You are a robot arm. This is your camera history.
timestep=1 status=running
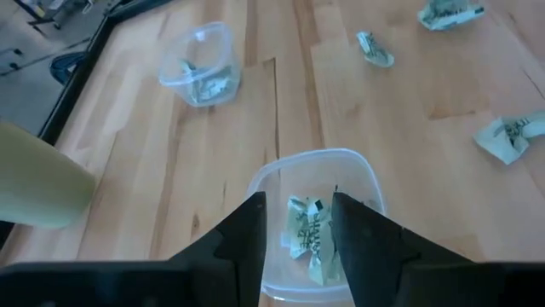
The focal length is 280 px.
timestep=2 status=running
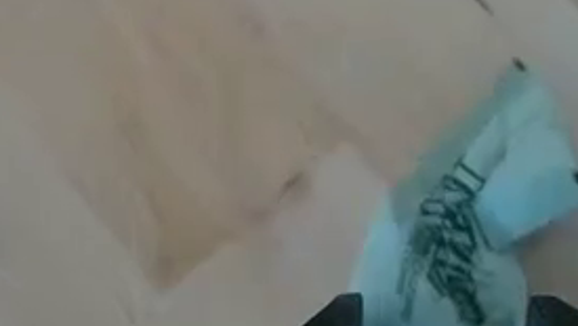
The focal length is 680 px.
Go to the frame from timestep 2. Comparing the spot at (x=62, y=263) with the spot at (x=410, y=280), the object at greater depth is the spot at (x=62, y=263).
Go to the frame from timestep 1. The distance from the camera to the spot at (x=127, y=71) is forty-six centimetres.
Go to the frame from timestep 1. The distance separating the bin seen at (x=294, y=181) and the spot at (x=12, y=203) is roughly twenty-seven centimetres.
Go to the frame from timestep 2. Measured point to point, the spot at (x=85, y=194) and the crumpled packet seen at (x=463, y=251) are seven centimetres apart.
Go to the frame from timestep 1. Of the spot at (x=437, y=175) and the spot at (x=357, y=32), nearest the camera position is the spot at (x=437, y=175).
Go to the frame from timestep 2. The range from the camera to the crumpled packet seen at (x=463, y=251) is ten centimetres.
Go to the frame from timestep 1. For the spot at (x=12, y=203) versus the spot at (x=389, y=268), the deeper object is the spot at (x=12, y=203).
